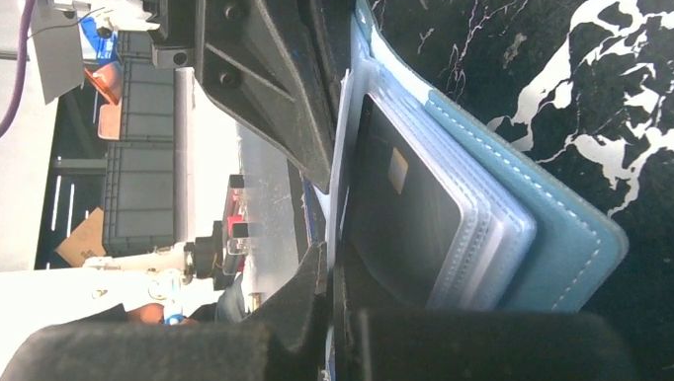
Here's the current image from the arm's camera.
In this image, the depth of the spot at (263, 186) is roughly 65.1 cm.
The depth of the spot at (250, 285) is 80.7 cm.
From the lens, the spot at (149, 155) is about 242.8 cm away.
Seen from the camera, the spot at (426, 97) lies at a depth of 12.4 cm.
The spot at (496, 16) is at a depth of 15.9 cm.
